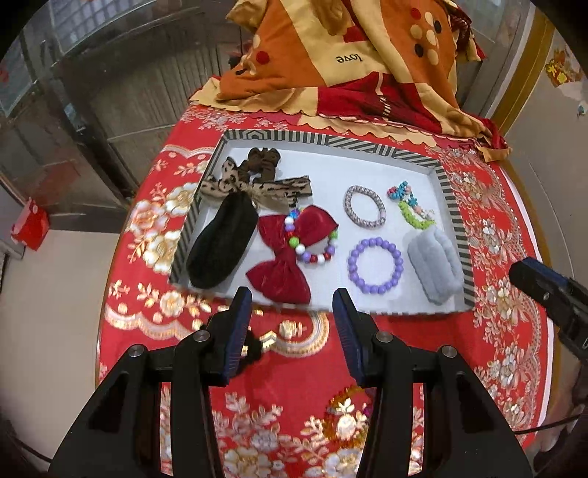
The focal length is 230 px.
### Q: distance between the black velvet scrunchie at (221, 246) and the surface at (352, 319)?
5.8 inches.

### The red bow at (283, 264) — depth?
8.7 inches.

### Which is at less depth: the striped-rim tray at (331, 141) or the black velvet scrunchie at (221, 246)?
The black velvet scrunchie.

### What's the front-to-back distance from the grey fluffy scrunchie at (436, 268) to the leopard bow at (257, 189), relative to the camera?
2.2 inches.

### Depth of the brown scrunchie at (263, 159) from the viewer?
10.7 inches.

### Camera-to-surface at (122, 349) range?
7.3 inches.

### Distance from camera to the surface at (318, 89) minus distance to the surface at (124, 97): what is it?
-6.8 inches.

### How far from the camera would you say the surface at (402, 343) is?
2.8 inches.

